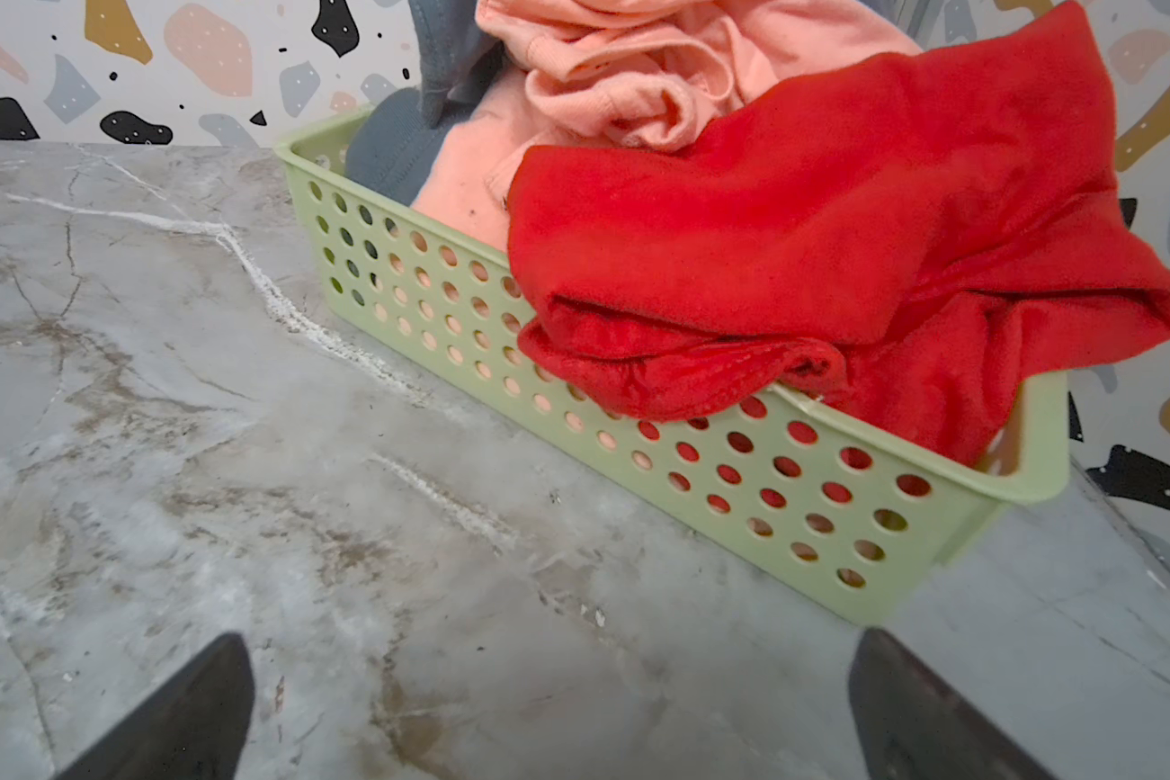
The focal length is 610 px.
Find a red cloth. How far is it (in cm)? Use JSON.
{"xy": [881, 245], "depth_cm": 16.7}
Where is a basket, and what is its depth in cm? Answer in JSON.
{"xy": [827, 499], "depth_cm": 17.7}
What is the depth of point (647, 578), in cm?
21.0
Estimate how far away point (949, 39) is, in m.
0.417
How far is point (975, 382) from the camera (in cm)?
17.5
